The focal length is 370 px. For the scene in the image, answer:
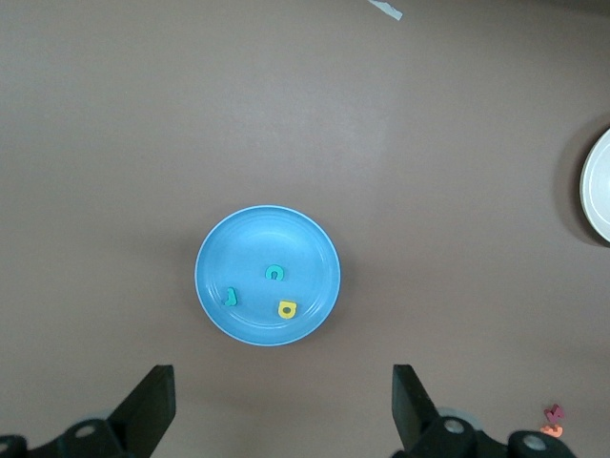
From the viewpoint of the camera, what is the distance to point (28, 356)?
533 mm

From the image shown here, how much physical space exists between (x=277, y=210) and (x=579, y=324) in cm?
49.5

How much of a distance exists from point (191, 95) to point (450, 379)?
56.0cm

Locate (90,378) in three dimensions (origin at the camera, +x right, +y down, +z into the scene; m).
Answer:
(-0.323, 0.215, 0.542)

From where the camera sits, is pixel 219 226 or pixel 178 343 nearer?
pixel 219 226

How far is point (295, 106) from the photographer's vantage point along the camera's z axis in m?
0.501

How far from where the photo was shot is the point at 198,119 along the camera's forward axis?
0.497m

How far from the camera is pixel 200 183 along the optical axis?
0.510 m

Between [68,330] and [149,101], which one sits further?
[68,330]

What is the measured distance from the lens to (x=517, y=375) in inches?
22.46

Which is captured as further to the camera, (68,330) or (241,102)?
(68,330)

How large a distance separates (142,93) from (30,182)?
19.7 cm

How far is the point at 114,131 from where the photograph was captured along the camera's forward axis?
1.623 feet

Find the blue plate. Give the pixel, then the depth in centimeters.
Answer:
(246, 239), 51.9 centimeters

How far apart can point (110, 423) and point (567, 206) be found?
621 mm

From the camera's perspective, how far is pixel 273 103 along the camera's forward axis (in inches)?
19.63

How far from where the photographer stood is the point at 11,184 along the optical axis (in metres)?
0.499

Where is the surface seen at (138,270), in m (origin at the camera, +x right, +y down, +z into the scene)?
(-0.241, 0.053, 0.523)
